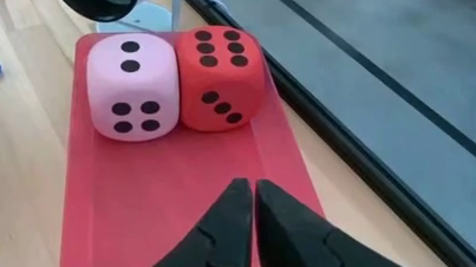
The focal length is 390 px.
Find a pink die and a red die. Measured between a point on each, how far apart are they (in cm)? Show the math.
Pink die: pixel (131, 78), depth ~ 33.0 cm
Red die: pixel (220, 57), depth ~ 35.9 cm
Difference across the image ~ 8.0 cm
Depth difference = 35.9 - 33.0 = 2.9 cm
Distance = sqrt(difference across the image**2 + depth difference**2) = sqrt(8.0**2 + 2.9**2) = 8.5 cm
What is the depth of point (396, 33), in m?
2.120
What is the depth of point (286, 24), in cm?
204.4
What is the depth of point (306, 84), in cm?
176.8
